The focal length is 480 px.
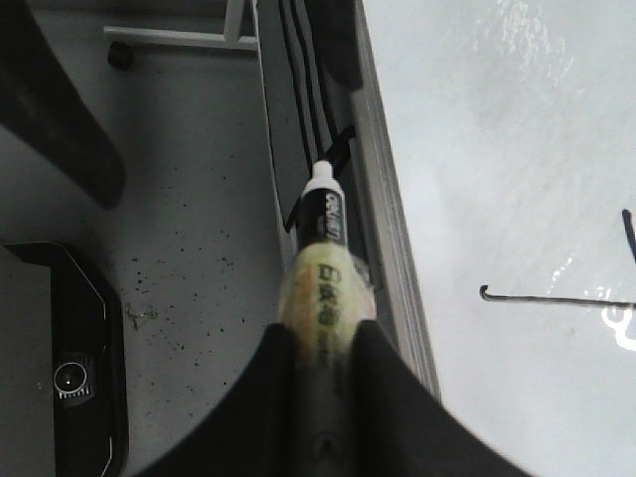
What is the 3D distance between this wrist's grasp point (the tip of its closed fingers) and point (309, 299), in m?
0.015

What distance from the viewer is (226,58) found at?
49.12 inches

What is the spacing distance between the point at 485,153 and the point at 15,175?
1060 mm

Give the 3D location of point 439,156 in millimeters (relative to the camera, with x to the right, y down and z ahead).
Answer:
(66, -40, 273)

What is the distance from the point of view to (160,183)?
1.097 m

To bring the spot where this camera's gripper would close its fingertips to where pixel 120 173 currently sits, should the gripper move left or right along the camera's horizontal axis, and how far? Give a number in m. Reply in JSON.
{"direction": "left", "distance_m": 0.059}

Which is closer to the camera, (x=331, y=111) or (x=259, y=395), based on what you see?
(x=259, y=395)

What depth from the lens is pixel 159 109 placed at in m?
1.161

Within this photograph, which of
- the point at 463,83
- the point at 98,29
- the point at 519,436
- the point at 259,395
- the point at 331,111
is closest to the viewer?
the point at 259,395

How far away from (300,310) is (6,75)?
0.084m

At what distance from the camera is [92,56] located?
116.5 cm

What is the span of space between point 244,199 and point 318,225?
1009 millimetres

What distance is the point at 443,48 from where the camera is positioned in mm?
284

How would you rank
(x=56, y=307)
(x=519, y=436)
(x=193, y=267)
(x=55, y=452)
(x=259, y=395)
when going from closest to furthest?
(x=259, y=395)
(x=519, y=436)
(x=55, y=452)
(x=56, y=307)
(x=193, y=267)

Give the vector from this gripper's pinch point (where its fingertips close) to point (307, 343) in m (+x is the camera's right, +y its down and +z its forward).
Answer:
(-0.004, -0.007, -0.010)

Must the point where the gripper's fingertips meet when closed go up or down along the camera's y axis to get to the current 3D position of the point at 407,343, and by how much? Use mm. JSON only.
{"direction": "down", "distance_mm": 30}

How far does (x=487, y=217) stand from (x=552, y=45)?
0.092 m

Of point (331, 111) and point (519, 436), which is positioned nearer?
point (519, 436)

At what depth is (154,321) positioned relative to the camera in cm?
99.4

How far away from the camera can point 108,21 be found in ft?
3.959

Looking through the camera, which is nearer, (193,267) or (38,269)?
(38,269)

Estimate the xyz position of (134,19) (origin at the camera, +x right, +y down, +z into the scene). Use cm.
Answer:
(-46.5, -51.8, 121.8)

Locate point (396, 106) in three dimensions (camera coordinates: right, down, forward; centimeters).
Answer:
(4.5, -7.4, 29.6)

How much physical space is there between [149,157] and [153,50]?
29.3cm

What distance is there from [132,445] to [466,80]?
3.012 ft

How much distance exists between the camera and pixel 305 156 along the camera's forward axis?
53.8cm

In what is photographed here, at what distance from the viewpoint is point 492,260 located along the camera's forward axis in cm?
24.7
